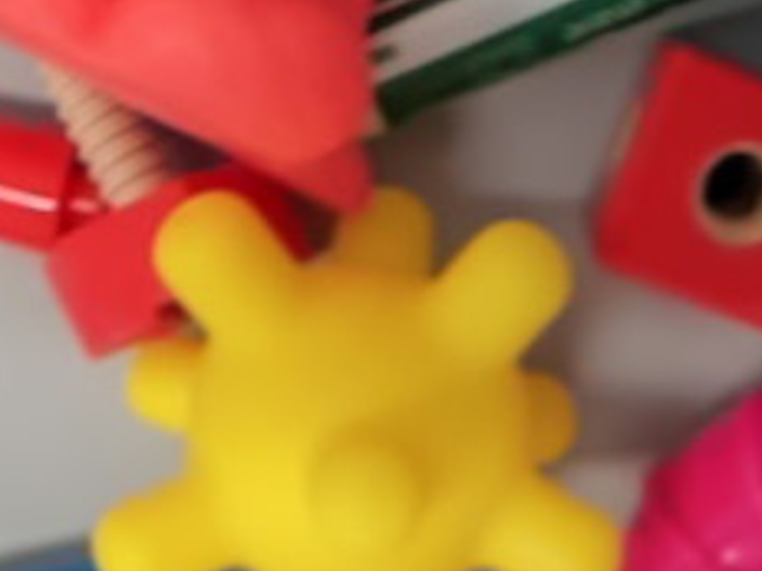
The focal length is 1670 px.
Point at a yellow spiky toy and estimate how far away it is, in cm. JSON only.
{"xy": [367, 424], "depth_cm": 21.3}
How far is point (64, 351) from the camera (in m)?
0.262
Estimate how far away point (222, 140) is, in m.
0.204
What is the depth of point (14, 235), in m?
0.241
